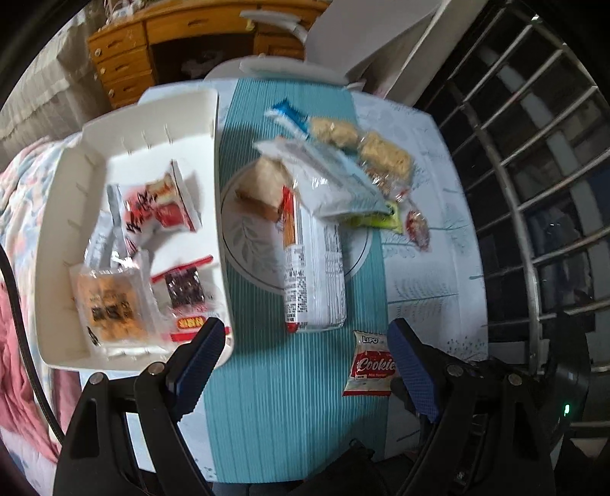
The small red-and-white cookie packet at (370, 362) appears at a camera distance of 11 in.
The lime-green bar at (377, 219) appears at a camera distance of 12 in.
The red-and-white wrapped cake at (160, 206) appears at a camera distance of 9 in.
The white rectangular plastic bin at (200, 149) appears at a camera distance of 12 in.
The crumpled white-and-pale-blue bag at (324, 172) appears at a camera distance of 10 in.
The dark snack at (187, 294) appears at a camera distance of 9 in.
